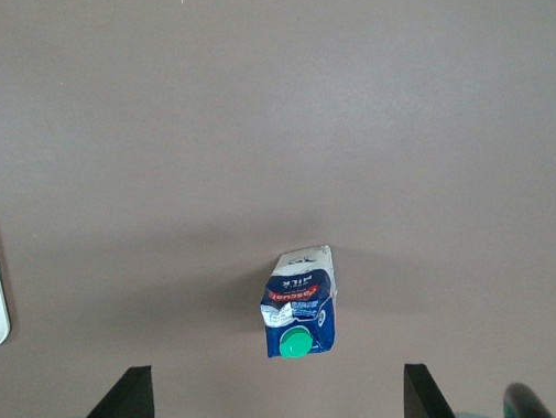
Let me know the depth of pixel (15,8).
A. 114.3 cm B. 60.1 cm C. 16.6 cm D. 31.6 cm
B

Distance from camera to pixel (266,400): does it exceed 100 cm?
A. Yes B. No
B

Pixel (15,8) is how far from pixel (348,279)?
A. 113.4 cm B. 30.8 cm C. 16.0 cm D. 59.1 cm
D

